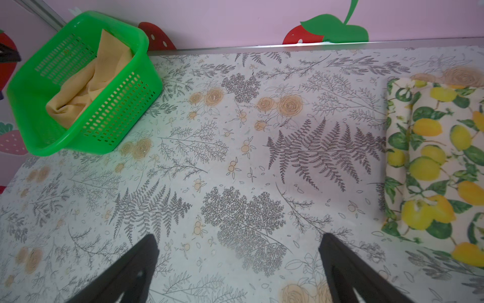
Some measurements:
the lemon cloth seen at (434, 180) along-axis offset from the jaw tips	7 centimeters.
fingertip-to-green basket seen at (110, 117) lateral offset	24 centimeters to the left.
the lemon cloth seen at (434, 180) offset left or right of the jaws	19 centimeters to the right.
